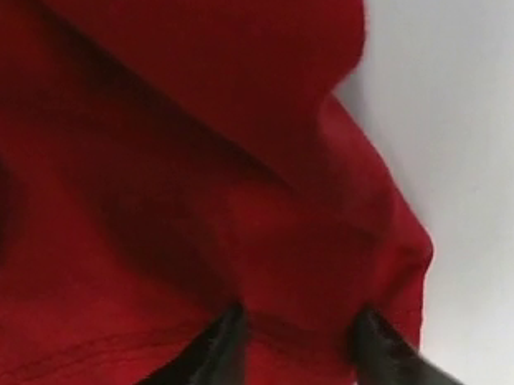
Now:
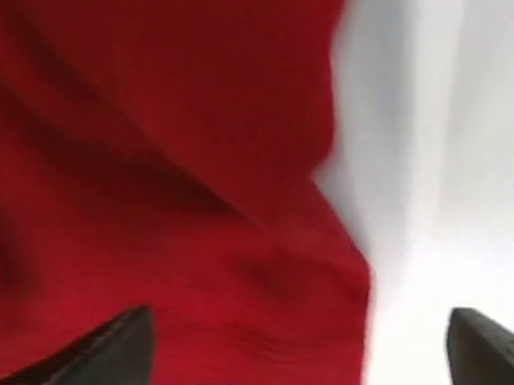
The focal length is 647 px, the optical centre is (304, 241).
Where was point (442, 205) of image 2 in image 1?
hidden
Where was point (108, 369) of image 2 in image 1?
on the gripper
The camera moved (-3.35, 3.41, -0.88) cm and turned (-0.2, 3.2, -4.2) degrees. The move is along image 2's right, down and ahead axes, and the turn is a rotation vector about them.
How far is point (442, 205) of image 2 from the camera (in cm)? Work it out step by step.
Match in image 1: hidden, so can't triangulate
Depth ≈ 17.7 cm
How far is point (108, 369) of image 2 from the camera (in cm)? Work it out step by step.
Match in image 1: it moves with the camera, so can't triangulate
Depth ≈ 11.5 cm
